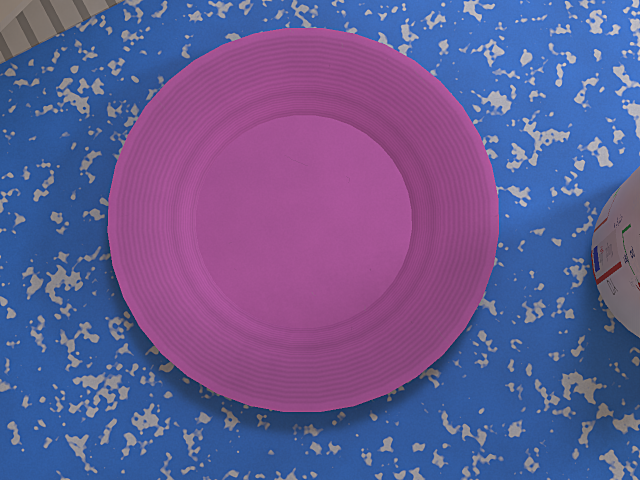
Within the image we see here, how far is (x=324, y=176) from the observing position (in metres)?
0.586

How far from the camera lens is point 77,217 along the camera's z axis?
23.19 inches

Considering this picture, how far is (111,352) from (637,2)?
269 mm

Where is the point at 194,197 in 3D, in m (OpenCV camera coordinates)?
(-0.052, -0.018, 0.585)

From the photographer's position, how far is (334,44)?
23.06 inches

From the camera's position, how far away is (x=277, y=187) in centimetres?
58.6

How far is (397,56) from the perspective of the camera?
0.584 metres

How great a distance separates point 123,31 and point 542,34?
0.590ft

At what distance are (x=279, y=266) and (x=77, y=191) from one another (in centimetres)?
9.2

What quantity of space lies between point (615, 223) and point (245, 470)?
179 mm

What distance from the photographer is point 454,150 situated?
1.899 feet

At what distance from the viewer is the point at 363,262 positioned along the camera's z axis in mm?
580

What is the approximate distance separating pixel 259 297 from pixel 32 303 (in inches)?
3.74

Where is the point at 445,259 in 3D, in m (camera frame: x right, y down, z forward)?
(0.051, 0.008, 0.573)

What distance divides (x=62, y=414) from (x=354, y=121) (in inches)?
6.76

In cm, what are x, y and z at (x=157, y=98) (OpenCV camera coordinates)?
(-6.8, -5.9, 58.2)

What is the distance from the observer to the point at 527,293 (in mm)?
581

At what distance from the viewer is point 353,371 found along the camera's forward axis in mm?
564
